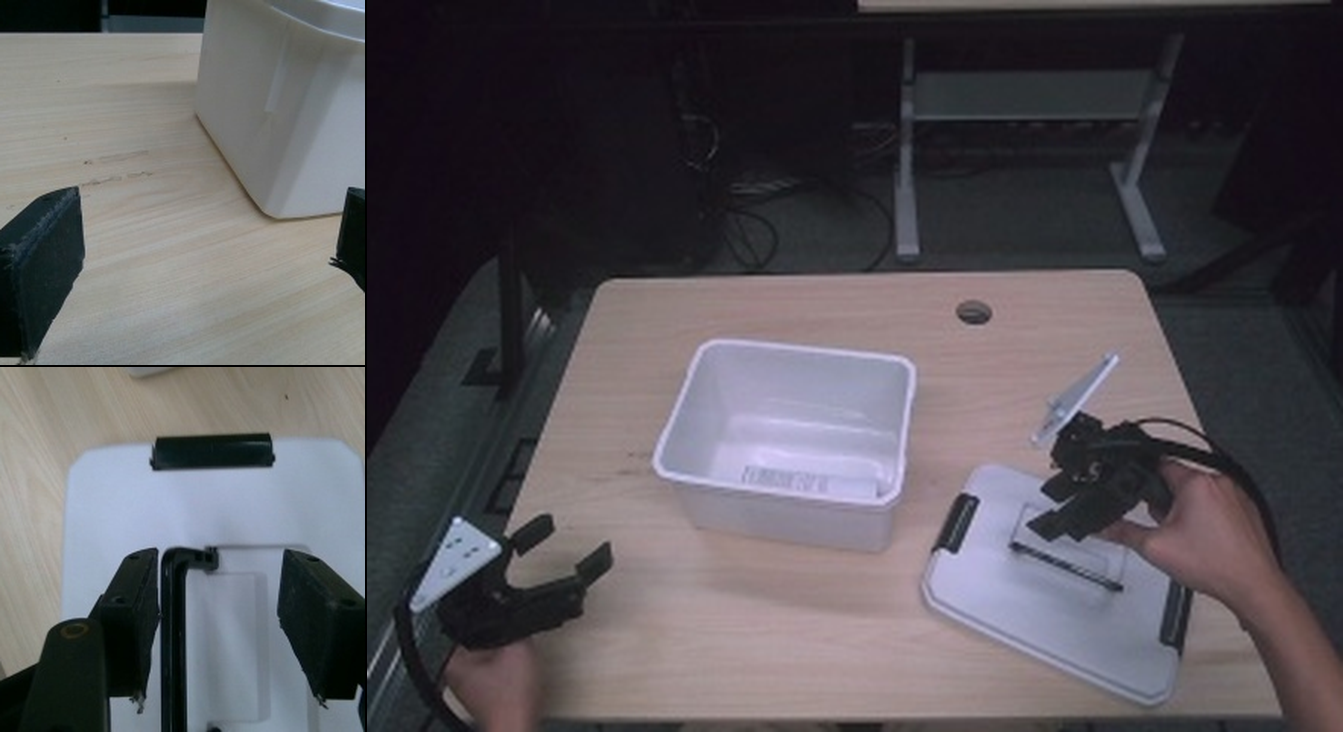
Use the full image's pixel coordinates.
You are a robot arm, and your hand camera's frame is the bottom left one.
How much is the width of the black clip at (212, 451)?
19 millimetres
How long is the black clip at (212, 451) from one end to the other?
68 millimetres
